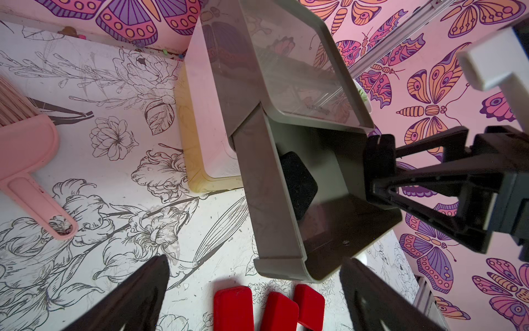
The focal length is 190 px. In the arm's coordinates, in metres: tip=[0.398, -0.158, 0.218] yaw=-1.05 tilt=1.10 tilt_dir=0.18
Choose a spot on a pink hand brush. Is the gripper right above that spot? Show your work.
Pink hand brush: pixel (35, 130)
Spot straight below the gripper: (169, 274)
Offset right in the image ≈ -0.181 m
Offset up in the image ≈ 0.136 m
Image right, in the arm's axes = (cos(yaw), sin(yaw)) = (cos(-1.05), sin(-1.05)) = (0.498, -0.867)
Image up, in the arm's axes = (-sin(yaw), cos(yaw)) = (0.867, 0.498)
Move = offset right × image right + offset up × image up = -0.181 × (0.498, -0.867) + 0.136 × (0.867, 0.498) = (0.028, 0.225) m
New position = tip + move = (0.398, -0.158) + (0.028, 0.225) = (0.426, 0.067) m
Distance to move = √(0.028² + 0.225²) = 0.227 m
Lined up (within 0.02 m)? 0.227 ≥ 0.02, so no
